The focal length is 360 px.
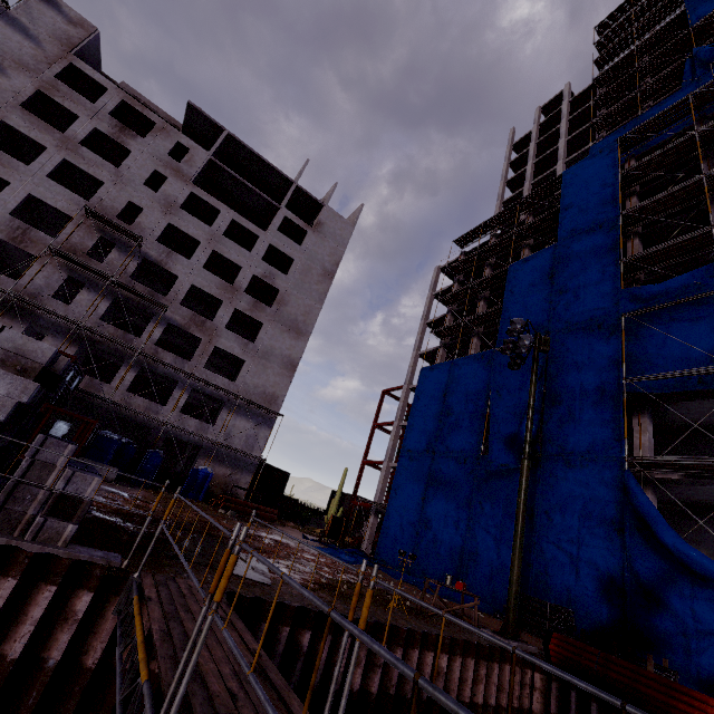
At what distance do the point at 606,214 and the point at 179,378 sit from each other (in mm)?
33109

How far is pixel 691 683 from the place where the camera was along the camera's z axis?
11.7 meters

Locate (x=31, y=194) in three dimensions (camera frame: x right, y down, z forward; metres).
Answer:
(-23.54, -11.75, 25.84)

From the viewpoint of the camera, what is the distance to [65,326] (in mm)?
25266

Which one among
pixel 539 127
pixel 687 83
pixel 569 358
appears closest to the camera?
pixel 569 358

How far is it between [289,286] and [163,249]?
37.0ft

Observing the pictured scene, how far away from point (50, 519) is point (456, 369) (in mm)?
26146

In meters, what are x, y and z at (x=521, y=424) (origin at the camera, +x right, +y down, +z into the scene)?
(9.59, 3.93, 20.80)

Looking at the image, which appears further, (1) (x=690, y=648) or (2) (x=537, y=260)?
(2) (x=537, y=260)

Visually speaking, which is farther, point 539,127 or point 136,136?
point 539,127

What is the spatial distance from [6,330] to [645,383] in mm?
23317

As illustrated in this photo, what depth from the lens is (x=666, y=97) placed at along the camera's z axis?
3238 centimetres

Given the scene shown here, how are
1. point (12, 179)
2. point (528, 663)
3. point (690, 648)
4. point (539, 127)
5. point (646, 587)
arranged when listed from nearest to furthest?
point (528, 663) → point (690, 648) → point (646, 587) → point (12, 179) → point (539, 127)

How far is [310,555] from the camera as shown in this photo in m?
17.6

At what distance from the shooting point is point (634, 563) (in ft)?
46.7

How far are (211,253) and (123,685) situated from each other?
34.9 metres

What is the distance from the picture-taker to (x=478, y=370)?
2650cm

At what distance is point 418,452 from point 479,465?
5838 mm

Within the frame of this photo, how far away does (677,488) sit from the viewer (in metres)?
16.3

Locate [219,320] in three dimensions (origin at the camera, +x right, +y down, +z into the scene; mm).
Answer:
(-12061, -3174, 31250)

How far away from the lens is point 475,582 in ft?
62.7

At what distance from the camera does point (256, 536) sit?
17.7 meters
